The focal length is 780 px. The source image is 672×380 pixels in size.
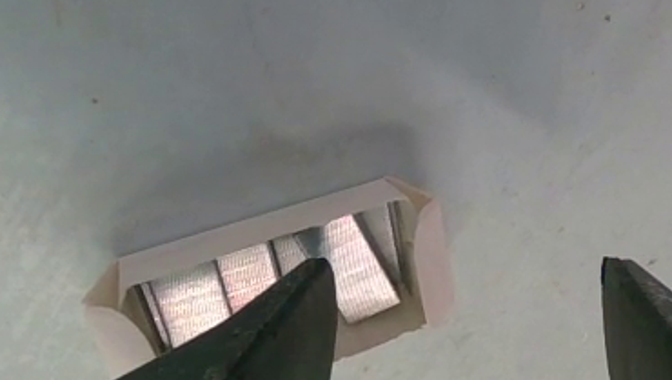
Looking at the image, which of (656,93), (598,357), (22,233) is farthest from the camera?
(598,357)

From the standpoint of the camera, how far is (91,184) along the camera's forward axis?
0.146 metres

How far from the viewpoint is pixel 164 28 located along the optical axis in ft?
0.450

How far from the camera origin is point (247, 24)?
0.461 feet

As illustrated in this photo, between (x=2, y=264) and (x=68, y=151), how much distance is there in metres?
0.024

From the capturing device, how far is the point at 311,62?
0.147 m

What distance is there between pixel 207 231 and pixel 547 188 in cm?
7.5

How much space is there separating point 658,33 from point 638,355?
8.7 cm

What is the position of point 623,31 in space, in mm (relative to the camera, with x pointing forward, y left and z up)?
(162, -63, 34)

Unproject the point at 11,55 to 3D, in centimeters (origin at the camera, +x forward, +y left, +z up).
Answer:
(13.3, 5.0, 2.1)

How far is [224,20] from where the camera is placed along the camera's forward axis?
5.48 inches

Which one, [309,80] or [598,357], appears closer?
[309,80]

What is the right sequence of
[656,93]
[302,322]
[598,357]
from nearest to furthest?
1. [302,322]
2. [656,93]
3. [598,357]

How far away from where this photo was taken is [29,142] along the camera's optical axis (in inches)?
5.52

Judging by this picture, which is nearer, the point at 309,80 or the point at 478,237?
the point at 309,80

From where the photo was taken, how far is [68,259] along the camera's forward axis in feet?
0.497

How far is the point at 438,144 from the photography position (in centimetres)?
16.2

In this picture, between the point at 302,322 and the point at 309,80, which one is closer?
the point at 302,322

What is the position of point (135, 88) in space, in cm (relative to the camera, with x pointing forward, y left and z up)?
(14.0, 3.3, 1.7)

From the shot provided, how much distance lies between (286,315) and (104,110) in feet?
0.168

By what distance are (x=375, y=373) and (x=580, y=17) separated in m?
0.094

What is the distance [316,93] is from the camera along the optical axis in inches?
5.89
